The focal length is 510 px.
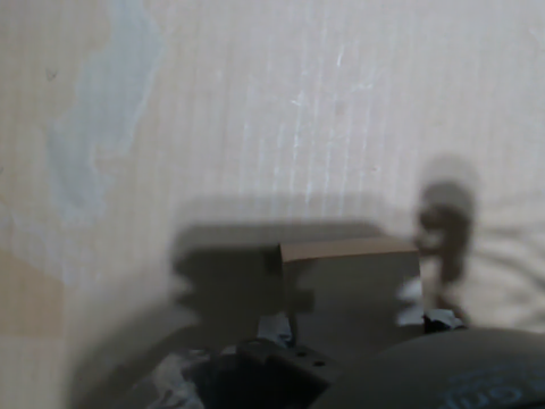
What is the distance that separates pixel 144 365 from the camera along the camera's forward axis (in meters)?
0.242

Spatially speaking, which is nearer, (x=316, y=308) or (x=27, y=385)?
(x=316, y=308)

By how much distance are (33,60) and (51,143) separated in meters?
0.038

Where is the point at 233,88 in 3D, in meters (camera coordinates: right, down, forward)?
(-0.018, -0.053, 0.236)

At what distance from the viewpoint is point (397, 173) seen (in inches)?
9.46

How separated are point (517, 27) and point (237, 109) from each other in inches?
5.24

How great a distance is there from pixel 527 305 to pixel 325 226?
0.102m

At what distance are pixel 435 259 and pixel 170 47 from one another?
157mm

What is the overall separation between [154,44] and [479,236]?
0.174 meters

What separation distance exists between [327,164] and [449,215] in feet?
0.202

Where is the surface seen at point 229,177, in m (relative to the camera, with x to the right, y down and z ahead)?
(-0.020, -0.012, 0.238)

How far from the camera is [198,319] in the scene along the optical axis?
0.791 feet

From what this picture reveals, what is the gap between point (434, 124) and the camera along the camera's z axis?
240mm

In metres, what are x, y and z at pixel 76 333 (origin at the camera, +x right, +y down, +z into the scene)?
(-0.092, 0.061, 0.240)

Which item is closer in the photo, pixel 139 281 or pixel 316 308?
pixel 316 308

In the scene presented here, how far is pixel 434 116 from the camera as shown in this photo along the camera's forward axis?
23.9 centimetres

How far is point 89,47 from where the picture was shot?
0.232 metres

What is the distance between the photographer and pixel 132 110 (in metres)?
0.235

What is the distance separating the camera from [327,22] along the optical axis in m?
0.236

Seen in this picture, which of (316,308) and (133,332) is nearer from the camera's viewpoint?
(316,308)

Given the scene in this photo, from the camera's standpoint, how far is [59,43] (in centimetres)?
23.2
